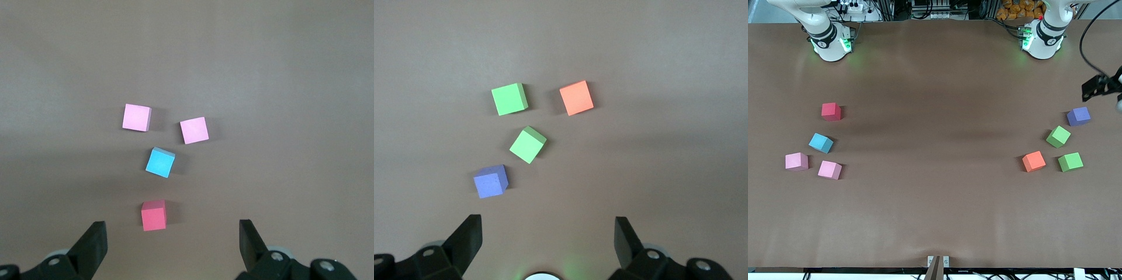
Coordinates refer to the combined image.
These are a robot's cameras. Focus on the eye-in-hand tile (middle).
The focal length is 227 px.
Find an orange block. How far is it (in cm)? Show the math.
Position in the image: (575, 97)
Edges: (572, 84), (581, 112)
Span in the image = √((581 − 572)² + (112 − 84)²) = 29 px
Real span ≈ 6.6 cm
Depth = focal length × real span ÷ span in the image = 227 × 6.6 ÷ 29 = 51.7 cm
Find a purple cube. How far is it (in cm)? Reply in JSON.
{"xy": [490, 180], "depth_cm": 56.3}
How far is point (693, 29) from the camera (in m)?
0.52
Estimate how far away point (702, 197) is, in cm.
63.1
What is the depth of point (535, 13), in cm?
51.8
